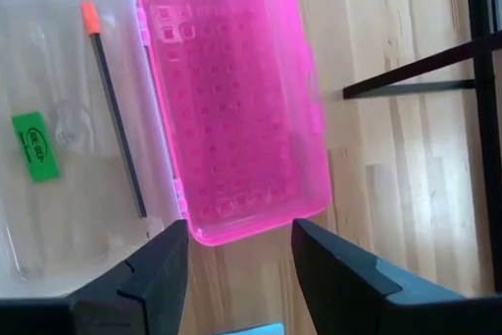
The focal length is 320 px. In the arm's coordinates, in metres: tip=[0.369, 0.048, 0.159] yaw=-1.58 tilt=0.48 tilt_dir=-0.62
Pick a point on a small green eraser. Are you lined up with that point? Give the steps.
Small green eraser: pixel (28, 123)
Where the gripper would land: (176, 207)
Gap right in the picture: about -0.106 m
Gap up in the picture: about 0.061 m
Picture right, in the arm's axes = (cos(yaw), sin(yaw)) = (cos(-1.58), sin(-1.58)) = (-0.009, -1.000)
Picture up, in the arm's axes = (-sin(yaw), cos(yaw)) = (1.000, -0.009)
Move = gap right * picture right + gap up * picture up = -0.106 * (-0.009, -1.000) + 0.061 * (1.000, -0.009) = (0.062, 0.105) m
Target = tip + move = (0.369, 0.048) + (0.062, 0.105) = (0.431, 0.153) m
Distance to move = sqrt(0.062^2 + 0.105^2) = 0.122 m
Lined up (within 0.02 m)? 0.122 >= 0.02, so no
